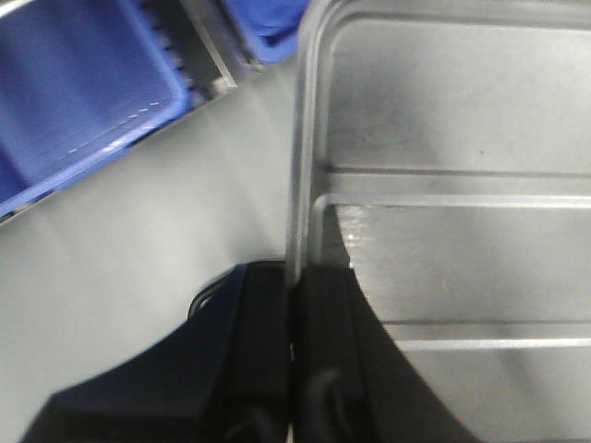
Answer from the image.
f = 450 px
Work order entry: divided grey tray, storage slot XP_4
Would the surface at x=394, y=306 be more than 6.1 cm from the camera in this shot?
Yes.
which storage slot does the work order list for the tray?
The work order lists slot XP_4.
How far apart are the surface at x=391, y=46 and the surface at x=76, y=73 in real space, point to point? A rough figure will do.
80 cm.
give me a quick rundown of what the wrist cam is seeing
A grey tray or container with raised dividers fills the right side, and blue bins or trays sit at the upper left on a pale grey surface. Dark gripper parts come in from the bottom, with what looks like a black cable loop beside them. The gripper tips are right by the grey container's rim.
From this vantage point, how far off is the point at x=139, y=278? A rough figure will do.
91 cm.
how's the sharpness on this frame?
It's soft and a bit blurry overall, with little fine detail.
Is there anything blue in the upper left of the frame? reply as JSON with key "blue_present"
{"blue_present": true}
